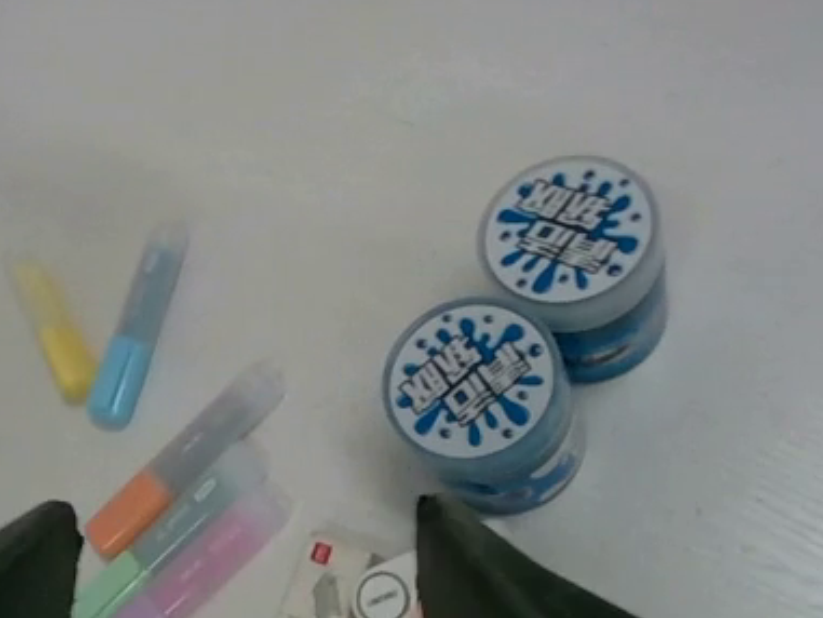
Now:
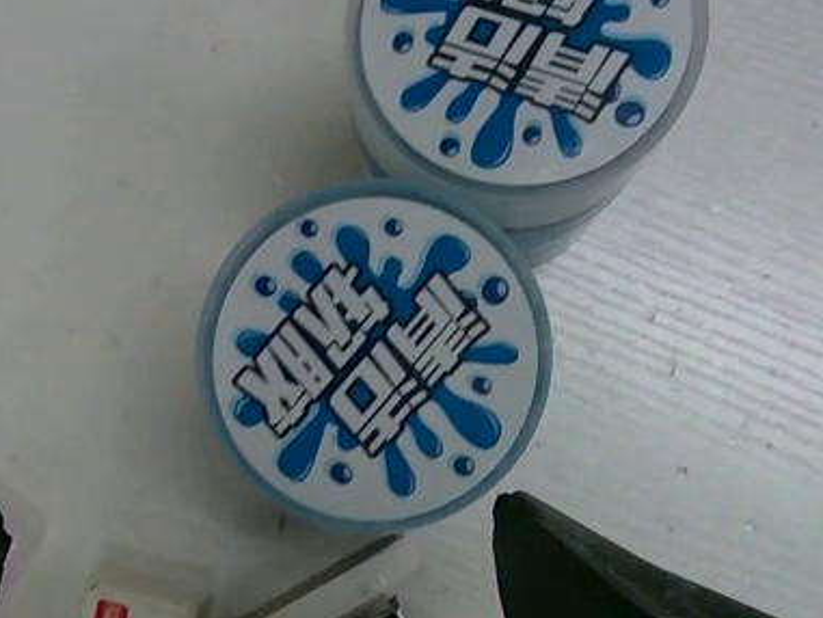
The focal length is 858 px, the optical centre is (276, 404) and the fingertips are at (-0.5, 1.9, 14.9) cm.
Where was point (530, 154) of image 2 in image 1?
[561, 288]
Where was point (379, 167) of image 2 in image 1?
[486, 293]
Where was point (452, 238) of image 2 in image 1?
[516, 325]
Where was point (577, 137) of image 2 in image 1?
[586, 280]
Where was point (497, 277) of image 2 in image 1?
[537, 344]
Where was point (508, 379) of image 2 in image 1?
[536, 392]
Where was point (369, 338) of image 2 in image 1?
[469, 370]
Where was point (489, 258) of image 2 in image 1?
[534, 335]
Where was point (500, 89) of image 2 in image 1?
[550, 258]
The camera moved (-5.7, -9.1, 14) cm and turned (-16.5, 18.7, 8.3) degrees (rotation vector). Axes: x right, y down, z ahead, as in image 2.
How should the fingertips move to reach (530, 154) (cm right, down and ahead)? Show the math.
Same point in image 1: (561, 288)
Lens distortion: small
Corrected for the turn = (561, 288) rotated by (16.5, -18.7, -8.3) degrees = (243, 8)
Parallax in x = 243 - 530 = -287 px
Pixels from centre = 243 - 276 = -33 px
Depth = (focal length · move right - pixels from centre · move ahead) / parallax = (858 · (-5.7) - (-33) · 14) / (-287) = (-4890.6 - (-462)) / (-287) = -4428.6 / (-287) = 15.4 cm
Right of the camera = (x - centre x) · depth / focal length = (530 - 276) · 15.4 / 858 = 4.6 cm
Down from the camera = (y - centre y) · depth / focal length = (154 - 404) · 15.4 / 858 = -4.5 cm
From the fingertips = (right, down, depth) - fingertips = (4.6, -4.5, 15.4) - (-0.5, 1.9, 14.9) = (5.1, -6.4, 0.5) cm
Is that point where the fingertips would close? no
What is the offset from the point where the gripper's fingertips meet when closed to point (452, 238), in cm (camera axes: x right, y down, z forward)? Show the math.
Same point in image 1: (516, 325)
Lens distortion: small
Corrected for the turn = (516, 325) rotated by (16.5, -18.7, -8.3) degrees = (203, 52)
Parallax in x = 203 - 452 = -249 px
Pixels from centre = 203 - 276 = -73 px
Depth = (focal length · move right - pixels from centre · move ahead) / parallax = (858 · (-5.7) - (-73) · 14) / (-249) = (-4890.6 - (-1022)) / (-249) = -3868.6 / (-249) = 15.5 cm
Right of the camera = (x - centre x) · depth / focal length = (452 - 276) · 15.5 / 858 = 3.2 cm
Down from the camera = (y - centre y) · depth / focal length = (238 - 404) · 15.5 / 858 = -3.0 cm
From the fingertips = (right, down, depth) - fingertips = (3.2, -3.0, 15.5) - (-0.5, 1.9, 14.9) = (3.7, -4.9, 0.6) cm
Is that point where the fingertips would close? no
